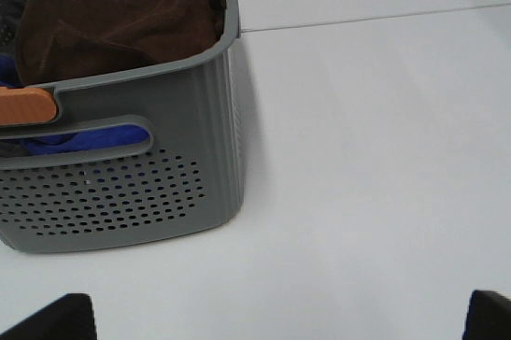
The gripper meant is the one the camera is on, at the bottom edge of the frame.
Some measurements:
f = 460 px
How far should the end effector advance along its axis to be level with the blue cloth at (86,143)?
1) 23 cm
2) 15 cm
1
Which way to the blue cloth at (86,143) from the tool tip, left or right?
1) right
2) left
2
